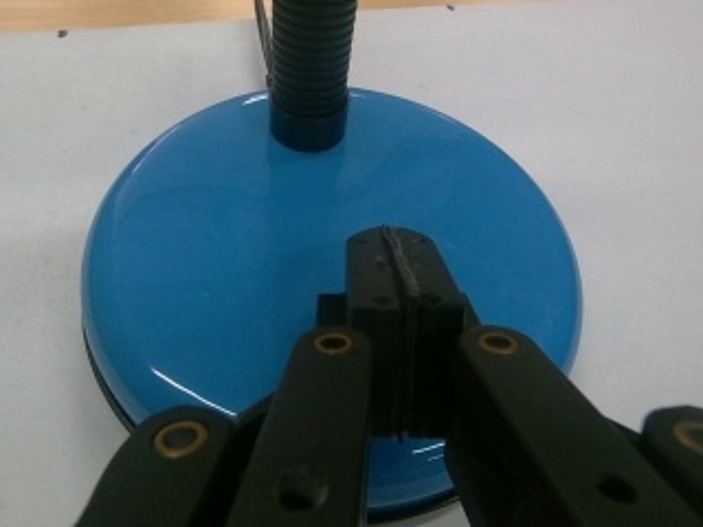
1. What's nearer the camera in this picture, point (567, 332) or point (370, 334)?
A) point (567, 332)
B) point (370, 334)
B
2. dist point (567, 332) to point (576, 222)?
A) 12 centimeters
B) 7 centimeters
B
3. Work out how far point (77, 196) is from the camera's viewpoint.
A) 24 centimeters
B) 16 centimeters
C) 7 centimeters
D) 10 centimeters
B
4. Checking: how far is point (548, 53) from my camera right now?
A) 38 centimeters
B) 25 centimeters
C) 11 centimeters
D) 16 centimeters
B
5. So how far away from us is point (132, 389) in this picture?
A) 5 centimeters
B) 43 centimeters
C) 21 centimeters
D) 10 centimeters
D
